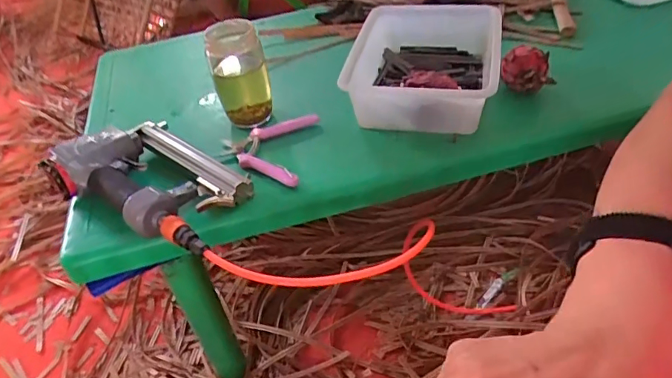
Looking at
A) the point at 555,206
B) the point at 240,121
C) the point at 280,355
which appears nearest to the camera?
the point at 240,121

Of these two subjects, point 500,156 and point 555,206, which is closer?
point 500,156

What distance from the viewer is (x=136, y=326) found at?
109.0 centimetres

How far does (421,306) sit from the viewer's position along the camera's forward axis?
1.089 m

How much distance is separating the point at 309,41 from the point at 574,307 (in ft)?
3.157

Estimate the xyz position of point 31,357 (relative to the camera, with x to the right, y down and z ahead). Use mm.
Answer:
(-641, 355, 1051)

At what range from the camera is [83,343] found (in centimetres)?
107.3

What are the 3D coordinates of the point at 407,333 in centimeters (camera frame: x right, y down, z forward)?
(14.5, 29.4, 101.3)

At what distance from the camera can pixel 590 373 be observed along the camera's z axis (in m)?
0.206

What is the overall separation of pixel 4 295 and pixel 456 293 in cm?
107.1

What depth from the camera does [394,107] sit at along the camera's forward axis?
68.1 centimetres

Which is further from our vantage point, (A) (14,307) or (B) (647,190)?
(A) (14,307)

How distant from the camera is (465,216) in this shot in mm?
1269

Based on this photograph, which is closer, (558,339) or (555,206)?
(558,339)

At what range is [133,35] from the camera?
1934 millimetres

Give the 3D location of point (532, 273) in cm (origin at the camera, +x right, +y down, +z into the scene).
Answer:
(43.0, 18.6, 109.4)

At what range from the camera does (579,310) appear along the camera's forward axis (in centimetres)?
25.0

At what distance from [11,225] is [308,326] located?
36.16 inches

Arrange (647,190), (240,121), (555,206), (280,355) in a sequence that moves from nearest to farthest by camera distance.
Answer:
(647,190) < (240,121) < (280,355) < (555,206)

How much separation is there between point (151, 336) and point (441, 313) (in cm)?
61.7

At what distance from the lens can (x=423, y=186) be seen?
0.661 m

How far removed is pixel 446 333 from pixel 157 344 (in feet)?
1.970

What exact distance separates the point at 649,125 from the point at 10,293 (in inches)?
53.62
